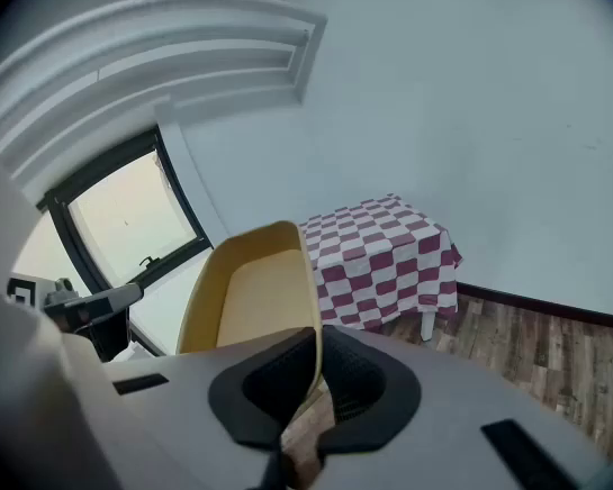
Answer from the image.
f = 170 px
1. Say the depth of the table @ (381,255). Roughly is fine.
Around 54 centimeters.
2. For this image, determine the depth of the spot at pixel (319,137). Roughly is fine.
I'd say 118 centimeters.
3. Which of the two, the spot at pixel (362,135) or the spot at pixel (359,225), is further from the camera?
Looks like the spot at pixel (362,135).
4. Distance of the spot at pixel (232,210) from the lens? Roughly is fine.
It's 101 centimeters away.
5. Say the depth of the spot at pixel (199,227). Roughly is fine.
Estimated at 113 centimeters.
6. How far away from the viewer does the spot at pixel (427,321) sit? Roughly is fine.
Maybe 73 centimeters.
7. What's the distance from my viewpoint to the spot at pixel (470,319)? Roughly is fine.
Around 74 centimeters.
